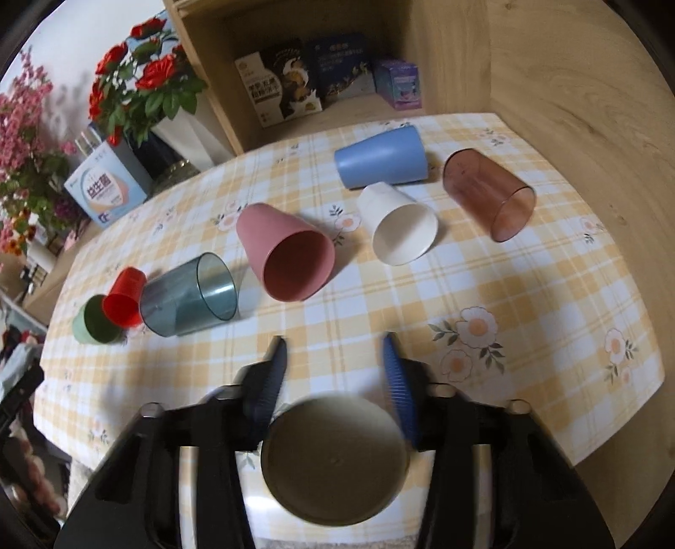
Give me the range from the camera to the white cup at (401, 226).
23.1 centimetres
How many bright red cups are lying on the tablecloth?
One cup
How far does the camera sit from the translucent brown tumbler at (490, 194)?
20.3 centimetres
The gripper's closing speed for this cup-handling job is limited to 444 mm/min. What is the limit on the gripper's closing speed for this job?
The gripper's closing speed is limited to 444 mm/min.
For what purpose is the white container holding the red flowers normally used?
It is normally used to hold and display flowers or plants.
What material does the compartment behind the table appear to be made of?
Wood or wood-effect board
Need depth of the blue cup at (382, 158) from the camera.
27.3 centimetres
In this image, is the matte pink cup at (285, 254) over 60 centimetres away from the camera? Reply YES or NO.
NO
